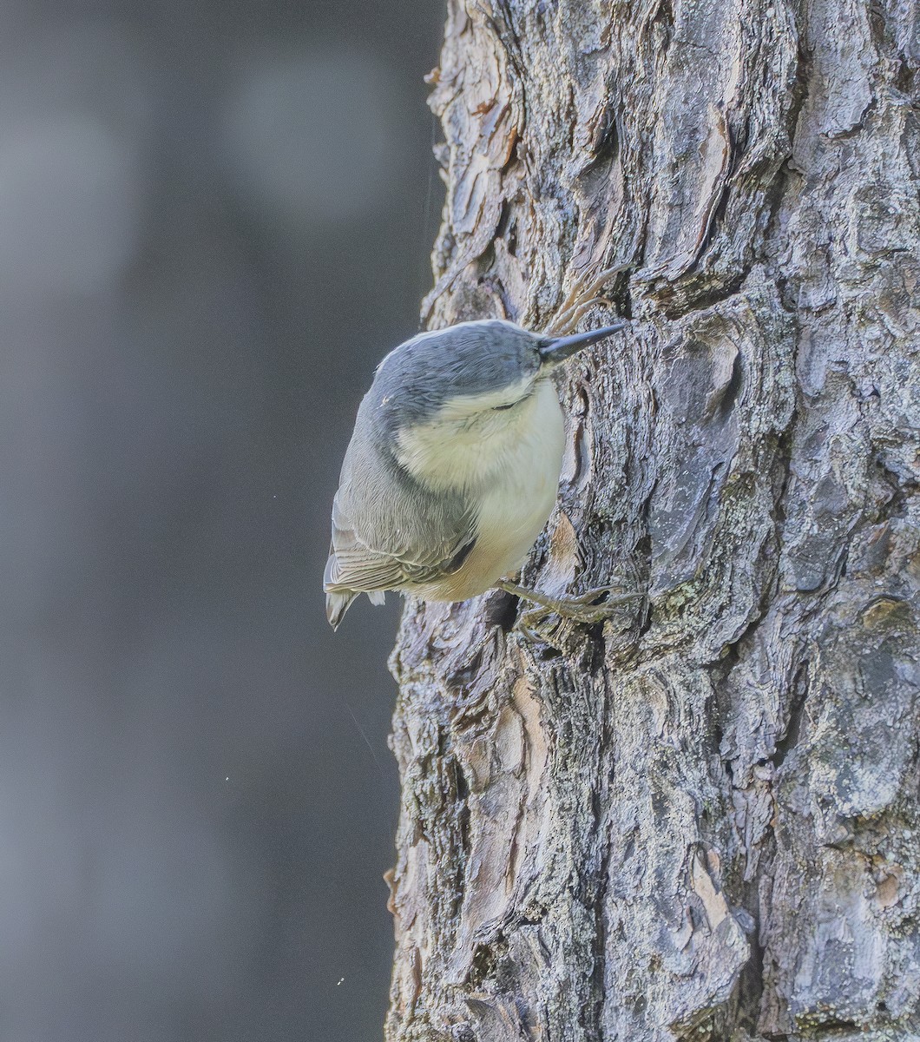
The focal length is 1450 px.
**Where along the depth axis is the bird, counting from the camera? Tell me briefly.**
Roughly 415 mm.

